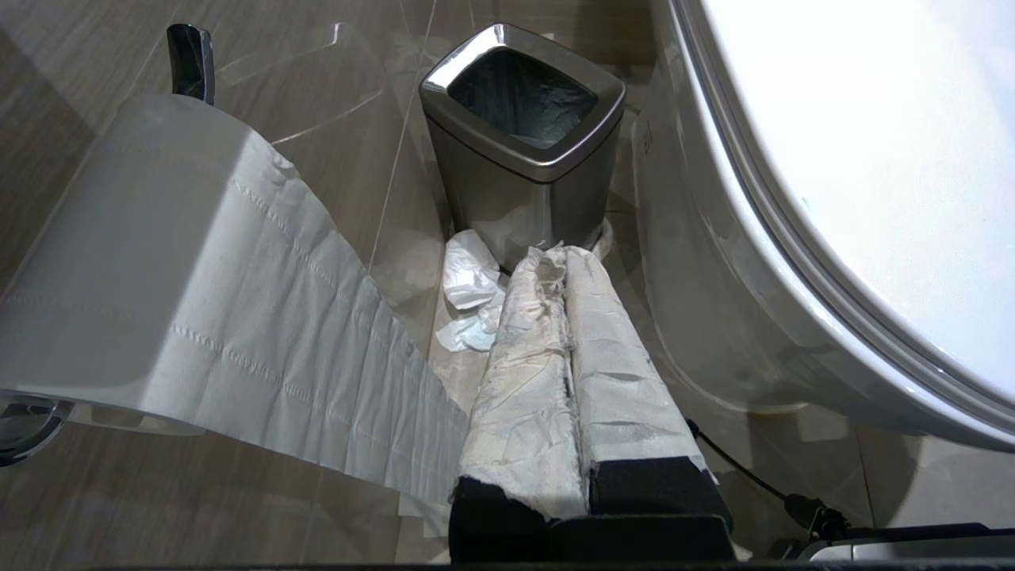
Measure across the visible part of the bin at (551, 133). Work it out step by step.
Actual size ≈ 25.0 cm
Edges: (438, 164), (621, 115)
Size in pixels = sqrt((621 - 438)^2 + (164 - 115)^2) = 189 px
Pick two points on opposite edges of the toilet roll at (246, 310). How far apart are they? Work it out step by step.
Actual size ≈ 10.1 cm
Edges: (216, 431), (286, 159)
Size in pixels = sqrt((286 - 216)^2 + (431 - 159)^2) = 281 px
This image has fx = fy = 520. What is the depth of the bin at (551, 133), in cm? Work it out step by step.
Distance from the camera = focal length * actual size / size in pixels = 520 * 25.0 / 189 = 68.8 cm
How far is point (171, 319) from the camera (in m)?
0.149
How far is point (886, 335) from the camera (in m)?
0.316
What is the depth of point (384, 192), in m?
0.577
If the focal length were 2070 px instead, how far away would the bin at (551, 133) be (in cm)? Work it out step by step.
Distance from the camera = focal length * actual size / size in pixels = 2070 * 25.0 / 189 = 273.8 cm
